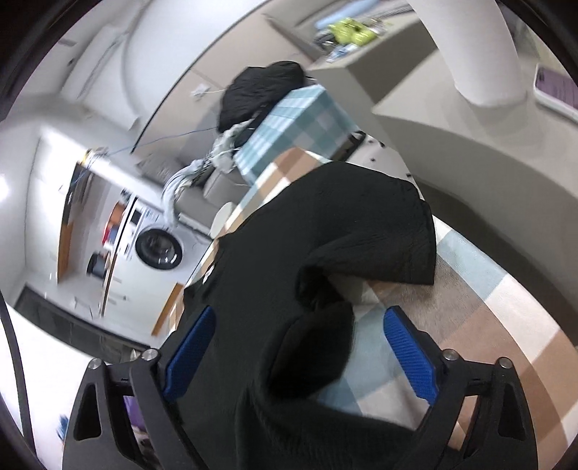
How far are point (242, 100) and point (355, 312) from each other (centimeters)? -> 154.3cm.
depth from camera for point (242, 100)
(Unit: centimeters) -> 122.3cm.
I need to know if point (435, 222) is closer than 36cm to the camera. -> Yes.
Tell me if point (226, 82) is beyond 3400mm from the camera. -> No.
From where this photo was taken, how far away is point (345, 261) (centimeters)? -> 17.6cm.
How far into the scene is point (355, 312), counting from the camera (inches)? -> 7.6in.
